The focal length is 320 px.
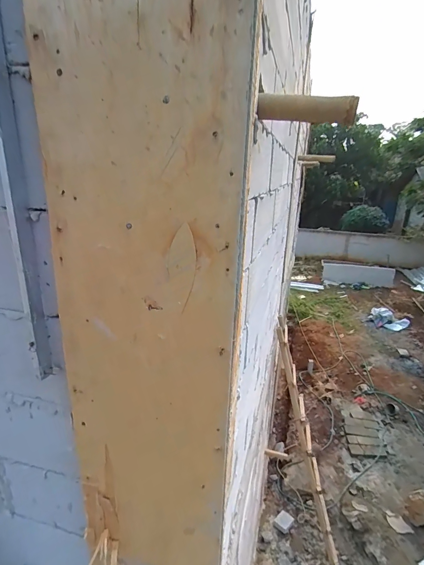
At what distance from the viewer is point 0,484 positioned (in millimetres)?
793

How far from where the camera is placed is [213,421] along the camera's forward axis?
54.6 cm

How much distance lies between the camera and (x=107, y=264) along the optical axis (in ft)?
1.654

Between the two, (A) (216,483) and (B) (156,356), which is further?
(A) (216,483)

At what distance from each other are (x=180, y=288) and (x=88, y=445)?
39.3 centimetres

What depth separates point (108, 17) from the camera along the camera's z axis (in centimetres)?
39.8

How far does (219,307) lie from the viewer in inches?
18.84

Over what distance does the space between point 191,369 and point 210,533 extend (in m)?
0.372

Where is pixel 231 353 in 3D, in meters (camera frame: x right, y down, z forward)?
(0.031, 0.112, 0.502)

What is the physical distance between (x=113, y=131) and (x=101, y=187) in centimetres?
7.9

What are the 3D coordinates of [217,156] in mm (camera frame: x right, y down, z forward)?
(8, -166, 416)

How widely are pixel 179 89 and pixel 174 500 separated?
0.715m

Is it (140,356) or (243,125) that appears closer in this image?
(243,125)

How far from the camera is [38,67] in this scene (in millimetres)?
440

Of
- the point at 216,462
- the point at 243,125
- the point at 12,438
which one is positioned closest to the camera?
the point at 243,125

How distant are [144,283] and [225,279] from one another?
131 mm

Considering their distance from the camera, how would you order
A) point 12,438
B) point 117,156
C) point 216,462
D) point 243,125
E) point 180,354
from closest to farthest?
point 243,125, point 117,156, point 180,354, point 216,462, point 12,438

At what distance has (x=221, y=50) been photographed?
15.05 inches

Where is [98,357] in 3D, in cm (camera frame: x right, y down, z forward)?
(-19.9, 13.2, 55.6)

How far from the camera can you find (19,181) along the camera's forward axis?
1.665 ft

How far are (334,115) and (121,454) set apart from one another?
2.885 feet

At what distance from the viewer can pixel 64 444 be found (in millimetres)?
696

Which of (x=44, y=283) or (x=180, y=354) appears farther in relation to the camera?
(x=44, y=283)
